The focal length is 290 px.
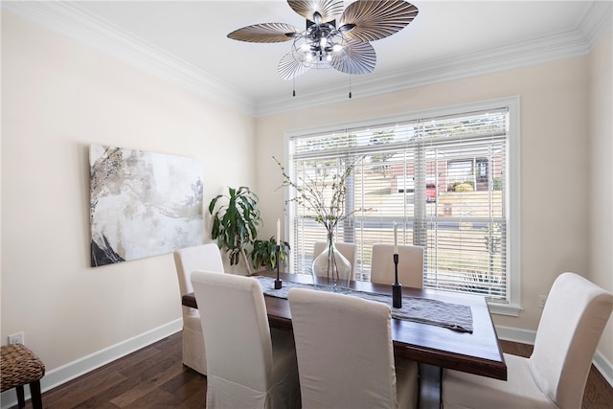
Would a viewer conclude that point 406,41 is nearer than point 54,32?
No

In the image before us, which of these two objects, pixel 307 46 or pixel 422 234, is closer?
pixel 307 46

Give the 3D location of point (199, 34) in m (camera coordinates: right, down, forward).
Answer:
(-0.92, -1.46, 2.50)

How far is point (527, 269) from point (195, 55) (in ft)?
12.3

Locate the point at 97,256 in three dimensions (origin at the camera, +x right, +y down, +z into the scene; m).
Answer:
(-1.71, 0.42, 2.38)

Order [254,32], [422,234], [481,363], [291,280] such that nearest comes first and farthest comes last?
[481,363], [254,32], [291,280], [422,234]

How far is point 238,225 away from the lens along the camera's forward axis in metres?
3.38

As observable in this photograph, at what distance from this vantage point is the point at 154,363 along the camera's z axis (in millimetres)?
2471

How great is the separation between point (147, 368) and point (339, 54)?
290cm

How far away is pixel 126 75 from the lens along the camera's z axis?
2625mm

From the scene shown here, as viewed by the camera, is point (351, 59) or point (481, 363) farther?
point (351, 59)

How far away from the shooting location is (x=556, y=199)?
259 cm

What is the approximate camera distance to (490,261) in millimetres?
2879

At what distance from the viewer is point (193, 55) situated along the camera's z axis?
112 inches

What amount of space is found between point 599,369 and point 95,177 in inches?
168

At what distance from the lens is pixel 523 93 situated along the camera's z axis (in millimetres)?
2711

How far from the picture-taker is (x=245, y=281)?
143cm

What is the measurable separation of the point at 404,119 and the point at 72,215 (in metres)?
3.23

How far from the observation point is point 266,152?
418 cm

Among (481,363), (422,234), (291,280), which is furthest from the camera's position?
(422,234)

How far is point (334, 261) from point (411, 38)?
208 cm

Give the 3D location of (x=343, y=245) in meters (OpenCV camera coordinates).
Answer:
(0.34, 0.37, 2.65)

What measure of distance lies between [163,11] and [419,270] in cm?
282
